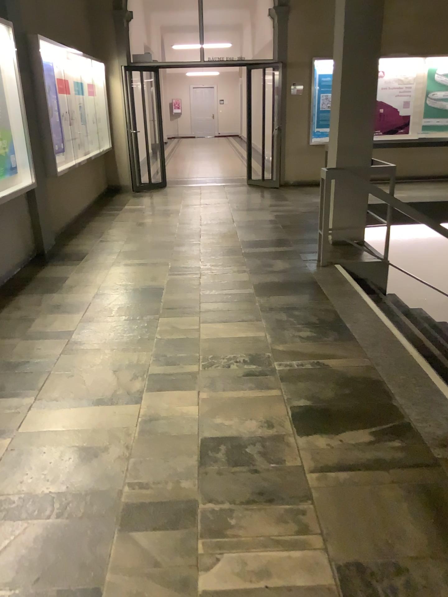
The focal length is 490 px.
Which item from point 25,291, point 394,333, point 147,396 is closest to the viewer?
point 147,396

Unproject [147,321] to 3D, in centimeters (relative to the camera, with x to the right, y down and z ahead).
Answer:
(-55, 22, 360)

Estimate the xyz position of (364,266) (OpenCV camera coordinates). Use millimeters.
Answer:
(1350, -250, 4734)

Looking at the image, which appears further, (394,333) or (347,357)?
(394,333)

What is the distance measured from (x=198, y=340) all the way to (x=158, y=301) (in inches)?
31.9

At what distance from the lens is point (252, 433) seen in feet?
7.72

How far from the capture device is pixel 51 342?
3.32 metres

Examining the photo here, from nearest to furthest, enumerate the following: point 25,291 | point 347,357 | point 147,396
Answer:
point 147,396 < point 347,357 < point 25,291

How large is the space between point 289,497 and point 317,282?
2623 mm

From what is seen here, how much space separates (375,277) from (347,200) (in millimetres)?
785

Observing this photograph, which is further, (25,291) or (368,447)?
(25,291)

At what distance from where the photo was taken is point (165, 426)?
241cm

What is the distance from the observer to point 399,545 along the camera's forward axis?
68.2 inches

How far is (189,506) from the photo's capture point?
6.31 ft

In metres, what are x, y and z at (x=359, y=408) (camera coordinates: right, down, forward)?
(0.70, 0.60, 2.53)

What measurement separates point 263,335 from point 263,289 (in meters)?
0.90

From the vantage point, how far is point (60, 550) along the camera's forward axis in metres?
1.74

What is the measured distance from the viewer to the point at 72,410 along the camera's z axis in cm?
256

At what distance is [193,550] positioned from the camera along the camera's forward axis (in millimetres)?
1728

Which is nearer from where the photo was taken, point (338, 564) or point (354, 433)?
point (338, 564)

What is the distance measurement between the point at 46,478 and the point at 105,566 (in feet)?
1.83

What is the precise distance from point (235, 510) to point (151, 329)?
5.83 feet

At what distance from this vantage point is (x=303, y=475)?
2072 millimetres
